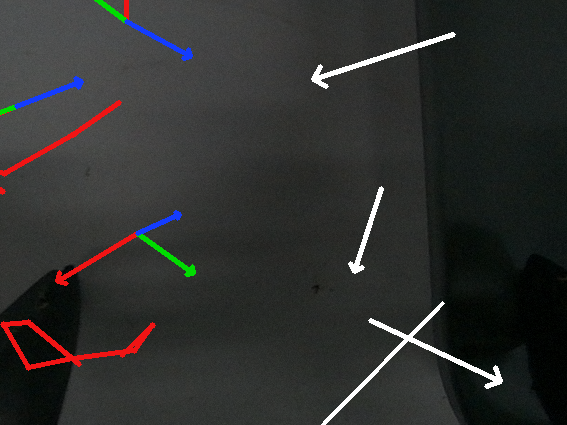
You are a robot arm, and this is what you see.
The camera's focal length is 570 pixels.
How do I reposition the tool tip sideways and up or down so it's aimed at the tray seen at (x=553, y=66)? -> 0.05m to the right and 0.03m up in the gripper frame.
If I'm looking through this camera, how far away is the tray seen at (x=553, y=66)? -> Approximately 0.11m.
